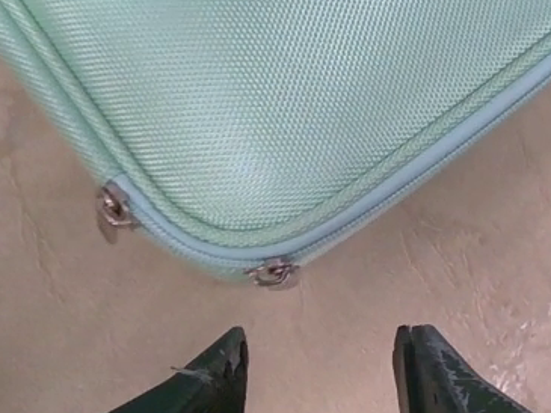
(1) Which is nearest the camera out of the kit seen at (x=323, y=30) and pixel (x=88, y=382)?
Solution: The kit seen at (x=323, y=30) is closest.
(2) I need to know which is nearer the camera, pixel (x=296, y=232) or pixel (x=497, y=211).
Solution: The closer one is pixel (x=296, y=232).
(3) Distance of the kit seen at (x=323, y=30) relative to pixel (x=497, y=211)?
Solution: Straight line: 13.1 centimeters.
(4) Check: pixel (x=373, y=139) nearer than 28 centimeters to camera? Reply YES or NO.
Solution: YES
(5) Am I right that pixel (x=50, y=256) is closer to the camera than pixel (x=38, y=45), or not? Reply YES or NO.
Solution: NO
